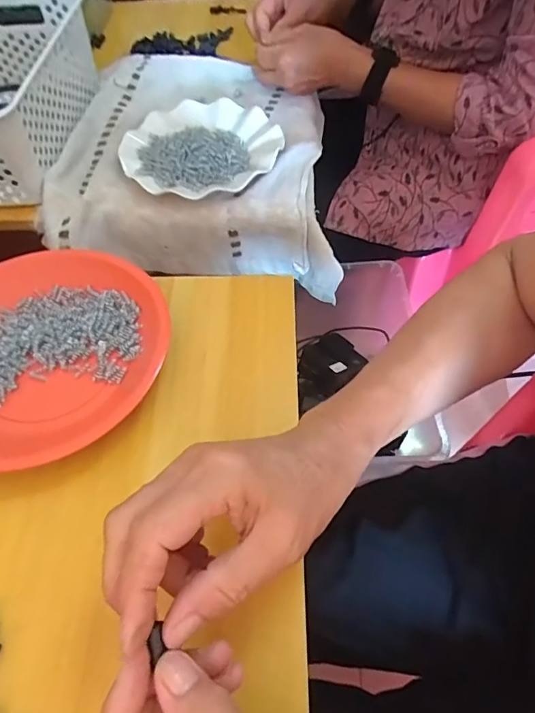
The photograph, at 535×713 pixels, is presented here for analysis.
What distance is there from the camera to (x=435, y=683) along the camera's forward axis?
361 millimetres

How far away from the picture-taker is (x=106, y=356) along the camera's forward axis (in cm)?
36.6

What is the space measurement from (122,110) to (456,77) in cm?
42.5

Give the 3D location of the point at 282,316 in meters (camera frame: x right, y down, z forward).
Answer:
(0.013, -0.034, 0.394)

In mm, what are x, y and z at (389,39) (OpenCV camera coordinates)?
(160, -415, 610)

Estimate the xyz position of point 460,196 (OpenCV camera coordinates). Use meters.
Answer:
(0.260, -0.215, 0.627)

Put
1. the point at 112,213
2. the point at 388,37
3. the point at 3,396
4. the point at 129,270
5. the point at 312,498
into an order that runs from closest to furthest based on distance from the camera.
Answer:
the point at 312,498
the point at 3,396
the point at 129,270
the point at 112,213
the point at 388,37

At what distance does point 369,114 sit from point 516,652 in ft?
2.243

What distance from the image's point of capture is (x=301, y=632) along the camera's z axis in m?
0.269

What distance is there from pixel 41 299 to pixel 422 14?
569mm

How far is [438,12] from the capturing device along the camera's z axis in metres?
0.560

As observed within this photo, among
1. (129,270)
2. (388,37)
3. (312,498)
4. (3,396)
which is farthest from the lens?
(388,37)

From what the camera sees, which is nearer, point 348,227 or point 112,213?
point 112,213

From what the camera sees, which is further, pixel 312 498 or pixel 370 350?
pixel 370 350

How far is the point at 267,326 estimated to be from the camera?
1.275 ft

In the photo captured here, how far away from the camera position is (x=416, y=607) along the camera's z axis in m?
0.388

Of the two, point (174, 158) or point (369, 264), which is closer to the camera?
point (174, 158)

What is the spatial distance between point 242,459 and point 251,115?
51.7cm

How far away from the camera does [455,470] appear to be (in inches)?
17.77

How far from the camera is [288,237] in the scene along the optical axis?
1.714ft

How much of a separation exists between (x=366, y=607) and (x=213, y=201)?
0.423 m

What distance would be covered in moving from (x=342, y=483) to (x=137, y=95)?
620 mm

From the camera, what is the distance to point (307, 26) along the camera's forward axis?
0.548 m
